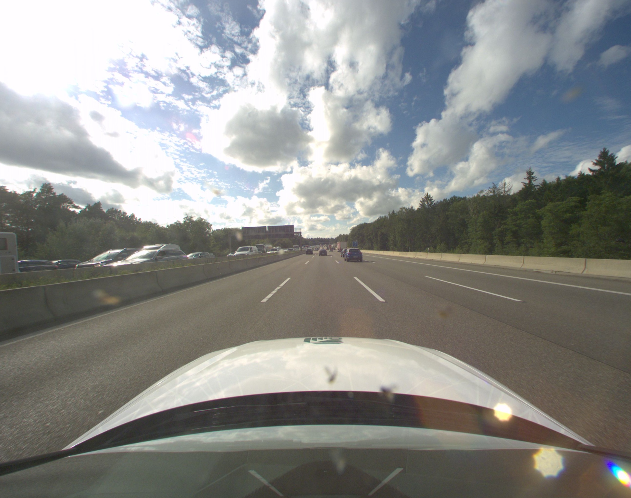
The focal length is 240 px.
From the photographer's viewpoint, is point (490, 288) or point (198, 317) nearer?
point (198, 317)

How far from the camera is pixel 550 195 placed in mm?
50679

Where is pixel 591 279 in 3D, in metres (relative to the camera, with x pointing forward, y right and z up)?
(10.18, 11.71, -1.35)

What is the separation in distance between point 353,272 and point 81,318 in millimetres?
11814

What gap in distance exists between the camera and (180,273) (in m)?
10.3

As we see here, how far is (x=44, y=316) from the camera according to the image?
5107 mm

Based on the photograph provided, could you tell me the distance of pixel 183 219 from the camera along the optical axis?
66.0m

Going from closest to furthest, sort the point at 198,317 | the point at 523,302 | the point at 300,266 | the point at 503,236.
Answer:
the point at 198,317 < the point at 523,302 < the point at 300,266 < the point at 503,236

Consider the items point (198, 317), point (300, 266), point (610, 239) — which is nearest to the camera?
point (198, 317)

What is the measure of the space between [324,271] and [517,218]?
52.8 m

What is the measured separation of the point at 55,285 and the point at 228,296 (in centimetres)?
397

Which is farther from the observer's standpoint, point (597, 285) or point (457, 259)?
point (457, 259)

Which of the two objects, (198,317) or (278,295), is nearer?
(198,317)

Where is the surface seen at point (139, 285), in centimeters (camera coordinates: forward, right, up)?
(798, -609, -127)

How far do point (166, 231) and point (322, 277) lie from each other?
59705mm

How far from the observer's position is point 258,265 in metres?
22.2

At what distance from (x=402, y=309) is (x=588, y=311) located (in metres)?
4.09

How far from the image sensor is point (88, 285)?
630 cm

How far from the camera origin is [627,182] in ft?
148

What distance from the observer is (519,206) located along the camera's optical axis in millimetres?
49138

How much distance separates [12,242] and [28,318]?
13.0 metres

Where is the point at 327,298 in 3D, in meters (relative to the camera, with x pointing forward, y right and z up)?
(7.31, 0.23, -1.55)

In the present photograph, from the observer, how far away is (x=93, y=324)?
4.98m
